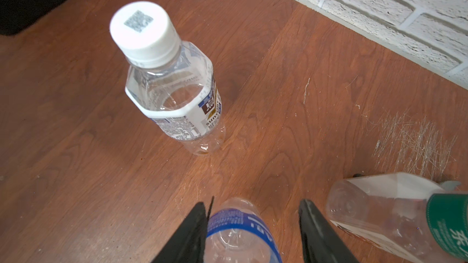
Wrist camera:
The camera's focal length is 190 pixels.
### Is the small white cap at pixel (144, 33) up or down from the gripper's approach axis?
The gripper should go up.

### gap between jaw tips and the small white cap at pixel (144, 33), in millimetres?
Distance is 100 millimetres.

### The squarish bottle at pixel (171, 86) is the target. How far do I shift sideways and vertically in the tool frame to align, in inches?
You'd move 2.1 inches to the left and 1.8 inches up.

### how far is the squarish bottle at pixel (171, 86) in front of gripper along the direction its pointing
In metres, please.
0.046 metres or so.

